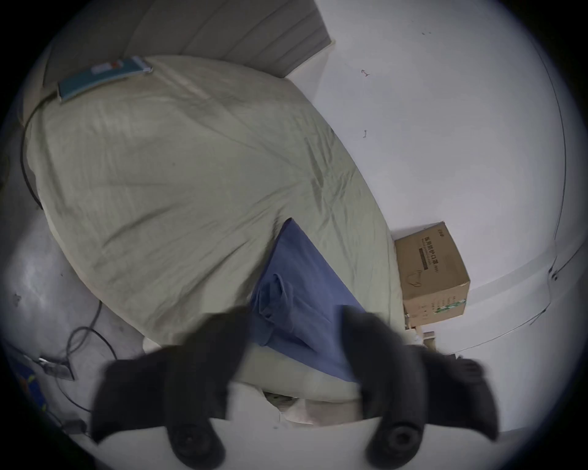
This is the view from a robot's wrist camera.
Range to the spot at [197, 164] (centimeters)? 17.1
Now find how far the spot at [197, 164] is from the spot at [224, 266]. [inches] 4.8
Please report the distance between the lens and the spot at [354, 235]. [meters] 0.496
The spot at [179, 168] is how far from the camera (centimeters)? 15.1
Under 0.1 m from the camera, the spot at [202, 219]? No
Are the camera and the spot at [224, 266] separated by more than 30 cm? No
